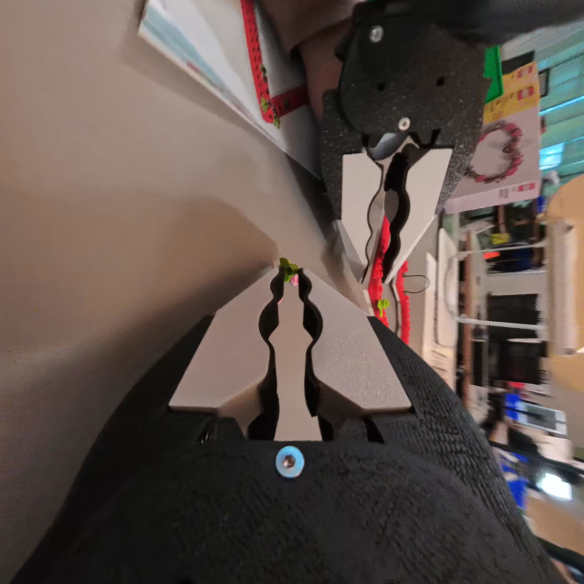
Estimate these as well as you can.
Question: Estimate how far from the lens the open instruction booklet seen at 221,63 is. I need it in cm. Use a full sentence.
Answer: The estimated depth of the open instruction booklet seen at 221,63 from the camera is 13 cm.

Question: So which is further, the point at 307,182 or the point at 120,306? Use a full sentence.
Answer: Looking at the point at 307,182 and the point at 120,306, the one further back is the point at 307,182.

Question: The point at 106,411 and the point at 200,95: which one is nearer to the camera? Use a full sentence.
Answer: Comparing the point at 106,411 with the point at 200,95, the nearer to the camera is the point at 106,411.

